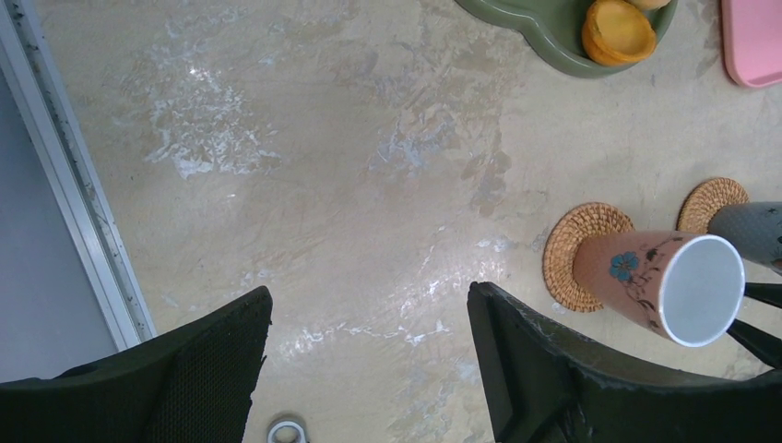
If the grey-blue cup at (748,223) were pushed directly away from the centre of the photo, which way would it move in the image, left or right?
right
In a left-to-right mirrored copy of this picture, which half holds the terracotta cup at (660,274): left or right?
left
